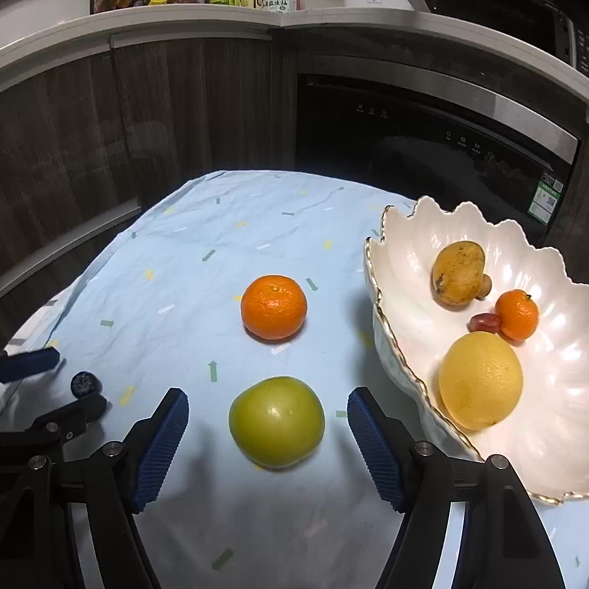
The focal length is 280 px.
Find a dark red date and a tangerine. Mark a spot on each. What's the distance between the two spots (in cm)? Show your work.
Dark red date: at (484, 322), depth ~ 18.0 cm
Tangerine: at (274, 303), depth ~ 18.0 cm
Difference in the image plane ~ 17.1 cm
Depth difference = 18.0 - 18.0 = 0.0 cm
Straight-line distance = sqrt(difference in the image plane**2 + depth difference**2) = sqrt(17.1**2 + 0.0**2) = 17.1 cm
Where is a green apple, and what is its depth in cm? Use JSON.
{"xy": [277, 420], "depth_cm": 12.0}
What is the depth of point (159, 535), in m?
0.110
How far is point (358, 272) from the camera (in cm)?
24.6
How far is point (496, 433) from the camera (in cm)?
13.3
